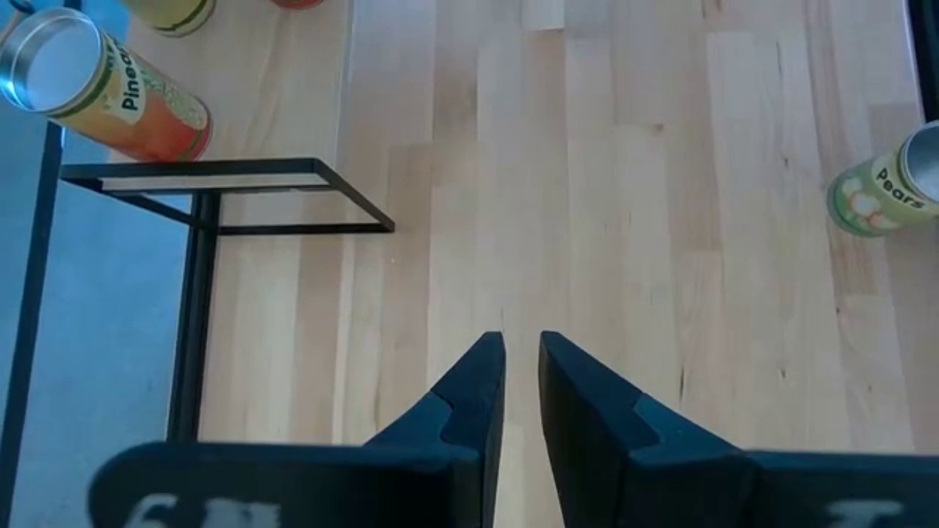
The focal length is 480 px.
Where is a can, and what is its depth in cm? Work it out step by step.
Position in the image: (77, 79)
Edge pixels: (86, 135), (125, 48)
Apparent span = sqrt((125 - 86)**2 + (135 - 48)**2) = 95 px
Physical span ~ 6.1 cm
Depth = focal length * physical span / apparent span = 480 * 6.1 / 95 = 30.8 cm
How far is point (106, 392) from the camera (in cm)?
141.8
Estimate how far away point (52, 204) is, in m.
1.561
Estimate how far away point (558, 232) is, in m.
0.471
